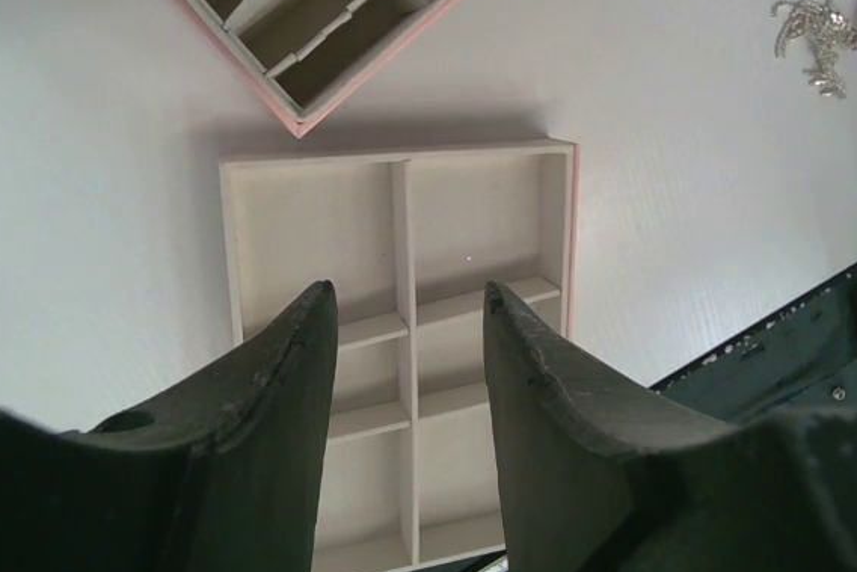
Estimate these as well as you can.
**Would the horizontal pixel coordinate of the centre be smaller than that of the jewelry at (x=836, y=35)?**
yes

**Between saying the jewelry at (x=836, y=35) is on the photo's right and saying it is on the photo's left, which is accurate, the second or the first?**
the first

